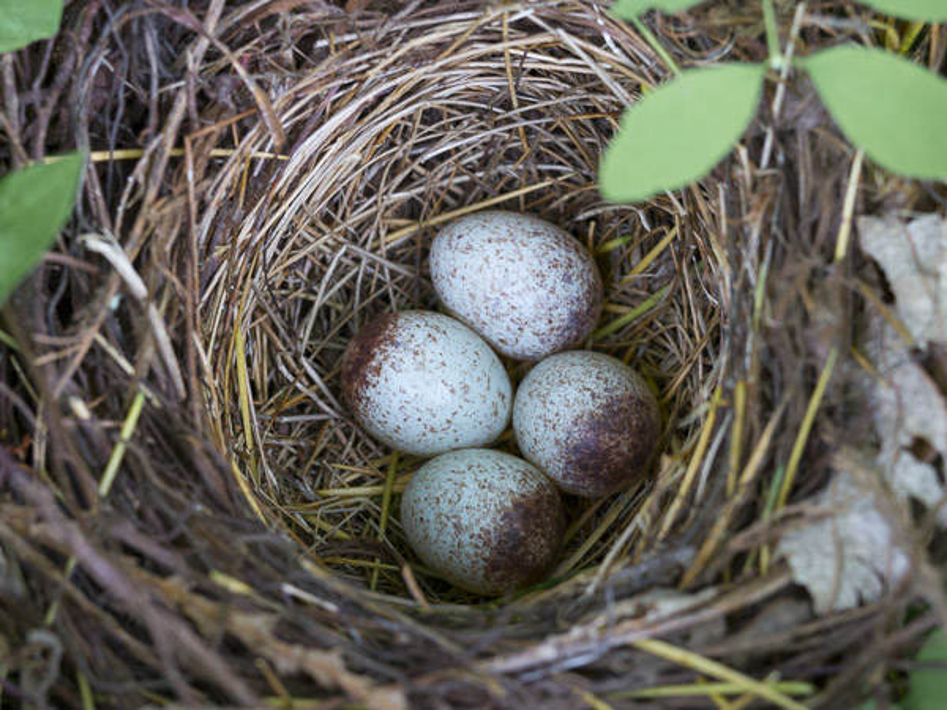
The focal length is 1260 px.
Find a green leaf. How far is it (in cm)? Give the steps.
Location: (679, 131)
Endpoints: (602, 191), (764, 67)
Size in the image = √((764 - 602)² + (191 - 67)²) = 204 px
True size ≈ 1.9 cm
Distance from the camera = focal length · true size / size in the image = 1260 · 1.9 / 204 = 11.7 cm
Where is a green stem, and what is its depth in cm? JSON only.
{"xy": [655, 44], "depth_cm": 14.3}
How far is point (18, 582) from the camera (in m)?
0.126
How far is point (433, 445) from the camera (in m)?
0.173
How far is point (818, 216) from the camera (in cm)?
13.6
